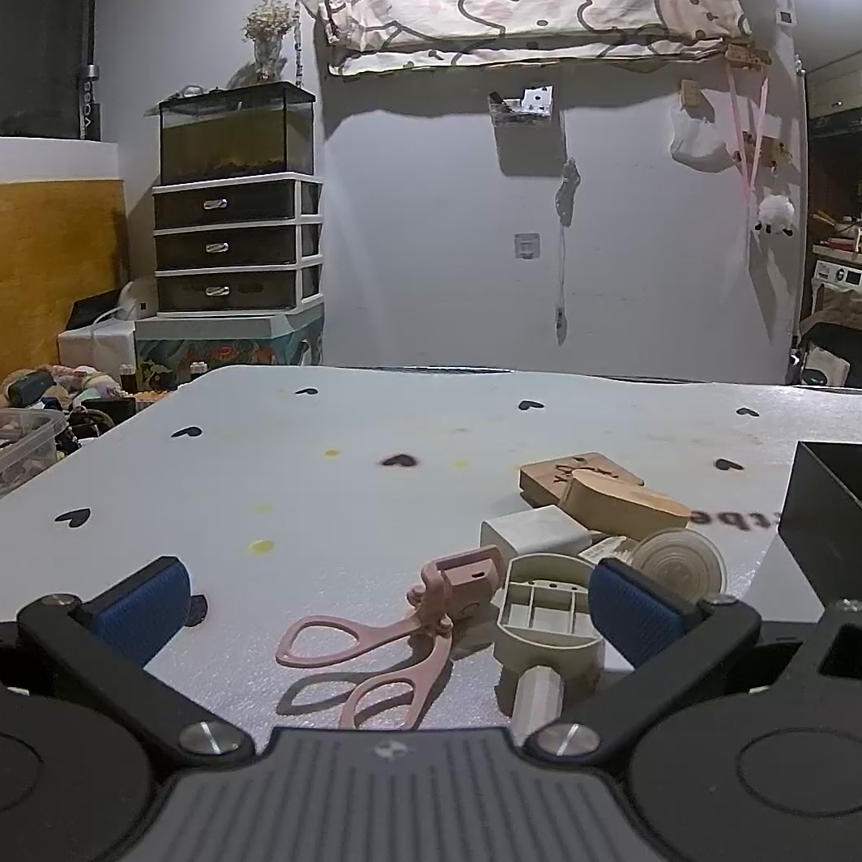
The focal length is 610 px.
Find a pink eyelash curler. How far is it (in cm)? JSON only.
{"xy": [383, 633], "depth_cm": 27.8}
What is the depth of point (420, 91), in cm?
122.8
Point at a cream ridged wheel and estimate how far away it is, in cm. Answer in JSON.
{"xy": [683, 561], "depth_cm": 28.7}
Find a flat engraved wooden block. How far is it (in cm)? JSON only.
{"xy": [548, 475], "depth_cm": 43.3}
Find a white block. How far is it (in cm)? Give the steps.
Location: (533, 532)
Edge pixels: (481, 537), (584, 528)
Size in pixels = √((584 − 481)² + (537 − 528)²) = 103 px
True size ≈ 6.2 cm
Distance from the camera = focal length × true size ÷ size in pixels = 610 × 6.2 ÷ 103 = 36.7 cm
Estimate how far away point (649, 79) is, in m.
1.10
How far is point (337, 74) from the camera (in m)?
1.22
